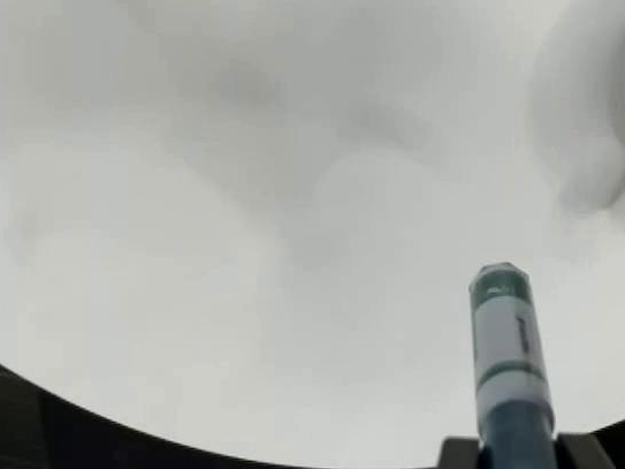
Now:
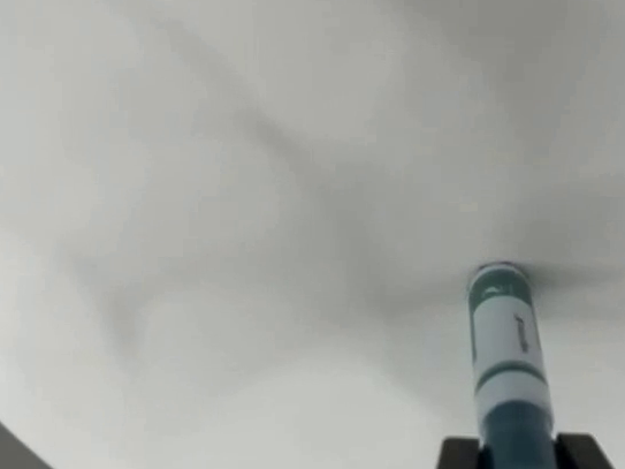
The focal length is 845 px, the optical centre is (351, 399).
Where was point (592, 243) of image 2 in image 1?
[272, 95]
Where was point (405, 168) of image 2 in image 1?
[148, 14]
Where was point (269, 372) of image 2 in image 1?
[31, 159]
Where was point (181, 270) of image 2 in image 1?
out of view
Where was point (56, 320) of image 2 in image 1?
out of view
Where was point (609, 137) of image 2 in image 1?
[286, 21]
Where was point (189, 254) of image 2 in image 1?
out of view
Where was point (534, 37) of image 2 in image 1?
out of view
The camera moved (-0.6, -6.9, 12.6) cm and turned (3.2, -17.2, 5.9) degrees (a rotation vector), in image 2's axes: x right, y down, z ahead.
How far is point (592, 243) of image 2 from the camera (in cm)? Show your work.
Same point in image 1: (272, 95)
Lens distortion: small
With the camera's turn undone = (272, 95) rotated by (-3.2, 17.2, -5.9) degrees = (498, 141)
Shift in y = 141 − 243 = -102 px
Pixels from centre = 141 − 399 = -258 px
Depth = (focal length × move down − pixels from centre × move ahead) / shift = (845 × (-6.9) − (-258) × 12.6) / (-102) = (-5830.5 − (-3250.8)) / (-102) = -2579.7 / (-102) = 25.3 cm
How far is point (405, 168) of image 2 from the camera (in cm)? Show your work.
Same point in image 1: (148, 14)
Lens distortion: small
With the camera's turn undone = (148, 14) rotated by (-3.2, 17.2, -5.9) degrees = (373, 90)
Shift in y = 90 − 168 = -78 px
Pixels from centre = 90 − 399 = -309 px
Depth = (focal length × move down − pixels from centre × move ahead) / shift = (845 × (-6.9) − (-309) × 12.6) / (-78) = (-5830.5 − (-3893.4)) / (-78) = -1937.1 / (-78) = 24.8 cm
